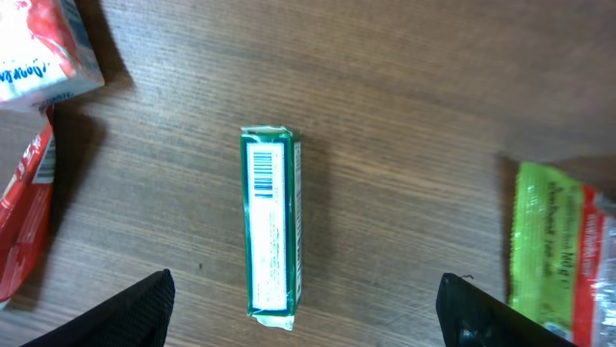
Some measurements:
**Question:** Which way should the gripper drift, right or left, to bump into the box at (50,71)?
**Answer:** left

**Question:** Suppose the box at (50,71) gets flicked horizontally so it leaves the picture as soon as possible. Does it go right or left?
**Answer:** left

